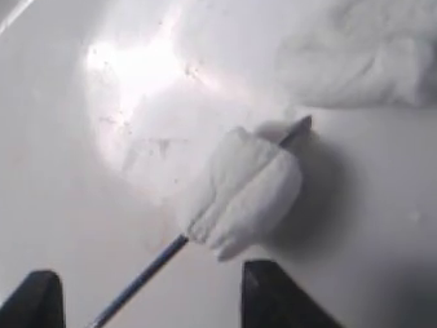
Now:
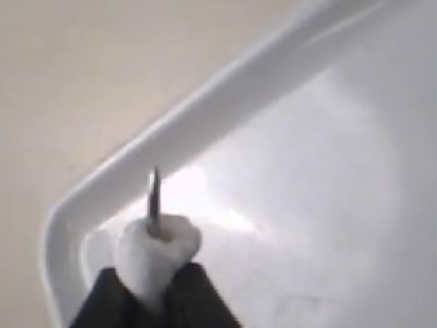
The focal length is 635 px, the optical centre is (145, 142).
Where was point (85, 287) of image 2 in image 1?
out of view
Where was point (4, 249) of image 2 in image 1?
out of view
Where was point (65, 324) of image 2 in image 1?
out of view
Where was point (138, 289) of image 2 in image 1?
moved
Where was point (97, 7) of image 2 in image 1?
out of view
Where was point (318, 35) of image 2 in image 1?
out of view
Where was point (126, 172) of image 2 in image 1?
out of view
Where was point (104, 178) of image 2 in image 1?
out of view
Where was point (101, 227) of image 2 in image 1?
out of view
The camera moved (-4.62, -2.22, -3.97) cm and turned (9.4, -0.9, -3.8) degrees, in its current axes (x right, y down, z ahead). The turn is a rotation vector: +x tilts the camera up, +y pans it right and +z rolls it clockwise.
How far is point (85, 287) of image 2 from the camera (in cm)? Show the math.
In image 1: out of view, so can't triangulate
Depth ≈ 27.3 cm
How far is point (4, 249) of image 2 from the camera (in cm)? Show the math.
In image 1: out of view, so can't triangulate
Depth ≈ 32.4 cm
